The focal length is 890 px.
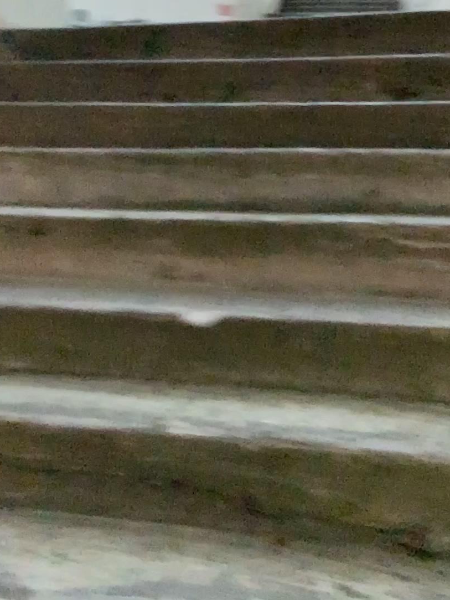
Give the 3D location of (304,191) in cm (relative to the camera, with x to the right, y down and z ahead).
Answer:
(20, -27, 217)

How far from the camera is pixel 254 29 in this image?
2992mm

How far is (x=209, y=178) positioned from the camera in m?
2.28

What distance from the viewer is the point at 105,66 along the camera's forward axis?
3035 mm

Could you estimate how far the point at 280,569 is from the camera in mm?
1260

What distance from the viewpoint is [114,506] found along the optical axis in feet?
4.78

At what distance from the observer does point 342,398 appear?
62.7 inches

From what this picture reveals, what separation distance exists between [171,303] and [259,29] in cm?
154

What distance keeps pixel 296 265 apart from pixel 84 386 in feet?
1.83

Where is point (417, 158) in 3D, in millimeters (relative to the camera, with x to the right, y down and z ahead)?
(498, -368, 2278)

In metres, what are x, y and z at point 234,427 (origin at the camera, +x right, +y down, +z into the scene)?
(0.02, 0.21, 1.45)

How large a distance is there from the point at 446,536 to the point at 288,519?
24cm

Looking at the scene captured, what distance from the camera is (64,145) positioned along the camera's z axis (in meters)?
2.63

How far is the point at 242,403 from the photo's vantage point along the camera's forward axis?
1.58 m

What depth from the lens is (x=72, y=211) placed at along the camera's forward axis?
6.89 feet
